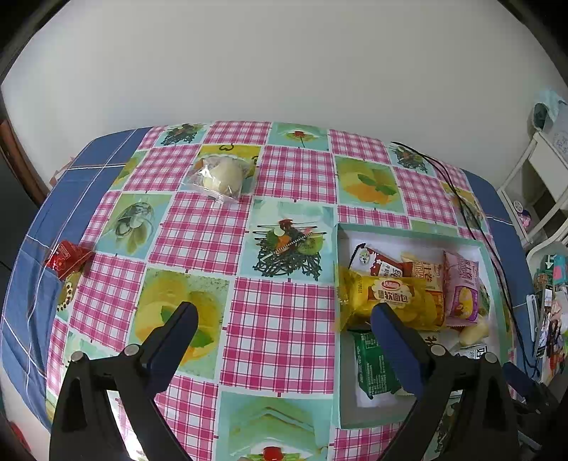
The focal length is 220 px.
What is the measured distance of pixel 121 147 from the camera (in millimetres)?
388

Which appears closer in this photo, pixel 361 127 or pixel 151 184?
pixel 151 184

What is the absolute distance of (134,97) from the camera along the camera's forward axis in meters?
0.360

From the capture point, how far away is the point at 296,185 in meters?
0.323

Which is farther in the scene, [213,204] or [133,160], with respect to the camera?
[133,160]

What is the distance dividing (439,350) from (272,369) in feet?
0.578

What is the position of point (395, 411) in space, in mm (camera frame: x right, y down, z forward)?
(127, 190, 166)

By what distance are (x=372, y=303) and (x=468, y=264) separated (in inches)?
6.98

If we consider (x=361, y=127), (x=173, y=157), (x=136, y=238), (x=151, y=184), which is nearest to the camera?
(x=136, y=238)

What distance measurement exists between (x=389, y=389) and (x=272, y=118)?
0.501 meters

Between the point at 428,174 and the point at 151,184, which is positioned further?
the point at 428,174

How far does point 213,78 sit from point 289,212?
13.38 inches

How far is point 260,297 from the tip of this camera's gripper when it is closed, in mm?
113

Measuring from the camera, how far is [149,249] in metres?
0.258

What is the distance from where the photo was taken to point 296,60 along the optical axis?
1.007 feet

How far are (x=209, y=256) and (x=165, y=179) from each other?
0.175 m

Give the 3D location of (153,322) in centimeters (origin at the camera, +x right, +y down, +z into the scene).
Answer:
(-15.0, 9.3, 21.0)

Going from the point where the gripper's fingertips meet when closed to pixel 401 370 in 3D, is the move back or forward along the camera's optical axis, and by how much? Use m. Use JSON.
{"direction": "back", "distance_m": 0.061}

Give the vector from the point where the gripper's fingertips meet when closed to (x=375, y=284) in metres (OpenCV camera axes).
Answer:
(0.085, 0.003, 0.054)

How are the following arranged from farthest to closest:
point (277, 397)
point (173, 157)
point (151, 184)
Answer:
1. point (173, 157)
2. point (151, 184)
3. point (277, 397)

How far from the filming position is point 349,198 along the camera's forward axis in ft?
1.042

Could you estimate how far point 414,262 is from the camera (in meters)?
0.234

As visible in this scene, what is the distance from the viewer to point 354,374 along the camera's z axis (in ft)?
0.634

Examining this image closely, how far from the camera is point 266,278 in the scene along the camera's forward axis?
0.821ft

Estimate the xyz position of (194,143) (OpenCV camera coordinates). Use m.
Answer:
(-0.175, -0.199, 0.374)

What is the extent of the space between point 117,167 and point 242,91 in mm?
312

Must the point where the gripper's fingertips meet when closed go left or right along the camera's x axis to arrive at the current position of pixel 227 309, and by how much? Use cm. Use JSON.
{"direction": "left", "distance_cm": 6.1}
